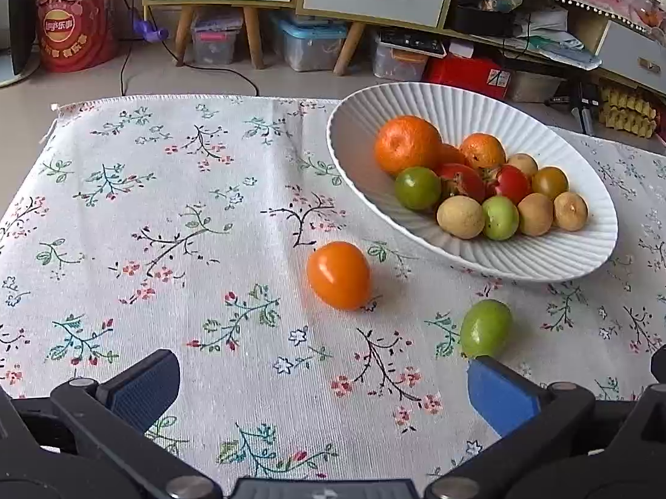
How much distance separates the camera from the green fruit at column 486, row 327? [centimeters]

21.0 centimeters

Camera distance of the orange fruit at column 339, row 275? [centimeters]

22.1 centimeters

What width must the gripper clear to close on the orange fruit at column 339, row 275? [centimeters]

3.3 centimeters

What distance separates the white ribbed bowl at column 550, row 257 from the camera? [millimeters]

242 millimeters

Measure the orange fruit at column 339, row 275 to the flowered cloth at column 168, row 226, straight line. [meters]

0.109 meters

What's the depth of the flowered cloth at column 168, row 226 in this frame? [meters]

0.256 meters

